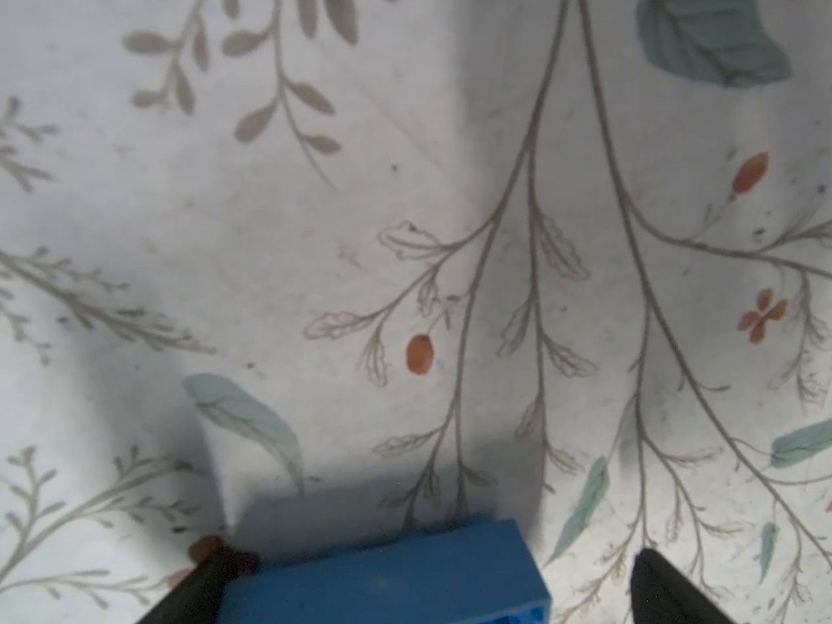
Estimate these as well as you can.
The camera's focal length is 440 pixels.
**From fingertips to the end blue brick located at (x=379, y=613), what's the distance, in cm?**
1.6 centimetres.

